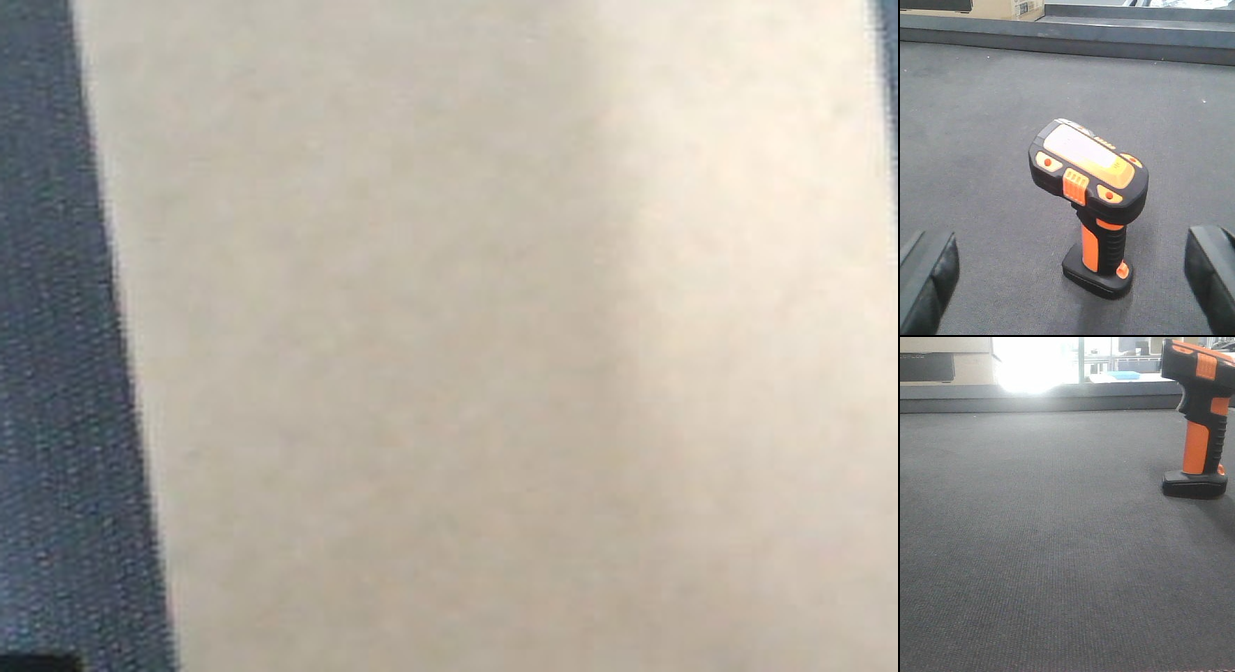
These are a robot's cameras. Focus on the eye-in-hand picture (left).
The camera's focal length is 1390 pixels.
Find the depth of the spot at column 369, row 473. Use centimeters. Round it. 10
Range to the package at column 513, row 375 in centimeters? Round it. 10
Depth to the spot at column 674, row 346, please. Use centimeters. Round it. 10
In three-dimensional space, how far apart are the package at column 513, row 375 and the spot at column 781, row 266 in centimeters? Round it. 2
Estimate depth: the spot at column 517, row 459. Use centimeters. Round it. 10
